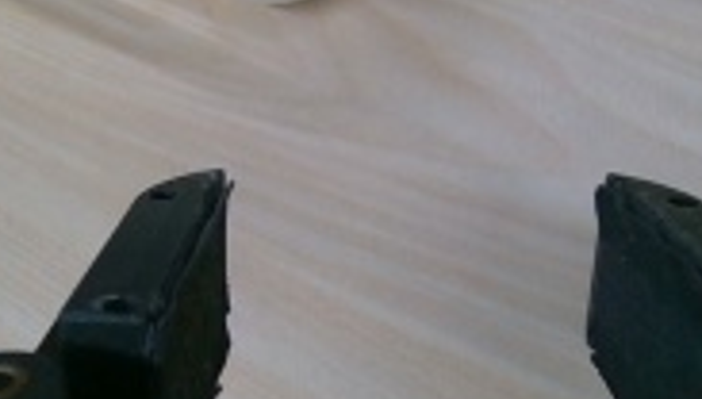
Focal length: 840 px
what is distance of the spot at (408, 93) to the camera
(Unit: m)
Approximately 0.210 m.
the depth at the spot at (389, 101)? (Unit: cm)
Around 21.0 cm.
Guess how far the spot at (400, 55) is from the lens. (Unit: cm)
Approximately 21.3 cm.
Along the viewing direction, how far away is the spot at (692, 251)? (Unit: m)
0.082 m from the camera.
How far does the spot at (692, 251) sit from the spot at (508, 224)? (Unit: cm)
Around 11.0 cm.
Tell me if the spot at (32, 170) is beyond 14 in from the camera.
No.
